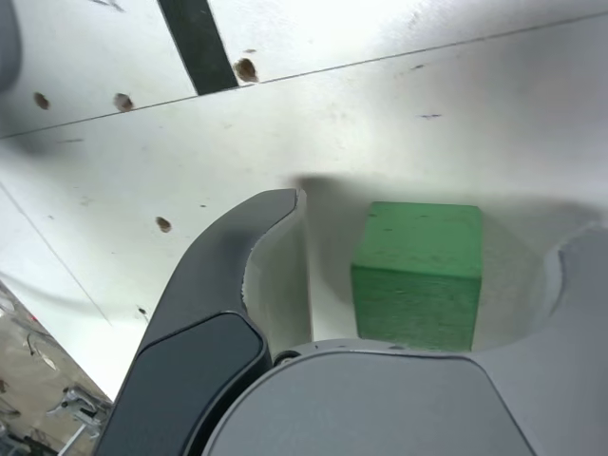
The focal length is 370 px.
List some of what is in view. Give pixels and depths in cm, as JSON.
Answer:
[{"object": "small green cube", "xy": [418, 274], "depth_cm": 11.3}]

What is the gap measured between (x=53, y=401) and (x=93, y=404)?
0.464m

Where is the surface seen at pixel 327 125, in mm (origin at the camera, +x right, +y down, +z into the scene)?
(10, -38, 138)

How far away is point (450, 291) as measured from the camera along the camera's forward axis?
0.368ft

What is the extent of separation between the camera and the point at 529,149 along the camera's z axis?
11.9 centimetres

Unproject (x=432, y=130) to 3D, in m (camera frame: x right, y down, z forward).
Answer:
(0.045, -0.033, 0.126)

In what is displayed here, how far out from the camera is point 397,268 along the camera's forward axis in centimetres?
11.5

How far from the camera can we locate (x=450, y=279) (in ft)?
0.361

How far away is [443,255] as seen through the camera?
116mm

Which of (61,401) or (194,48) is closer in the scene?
(194,48)

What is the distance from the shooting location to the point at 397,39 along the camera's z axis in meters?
0.113

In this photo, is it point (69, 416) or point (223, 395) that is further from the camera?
point (69, 416)

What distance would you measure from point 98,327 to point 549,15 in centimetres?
35.3

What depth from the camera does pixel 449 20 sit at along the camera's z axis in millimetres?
106

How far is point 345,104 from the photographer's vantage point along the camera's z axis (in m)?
0.131

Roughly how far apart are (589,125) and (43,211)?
282 millimetres

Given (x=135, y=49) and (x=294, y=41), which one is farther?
(x=135, y=49)

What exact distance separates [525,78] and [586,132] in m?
0.025
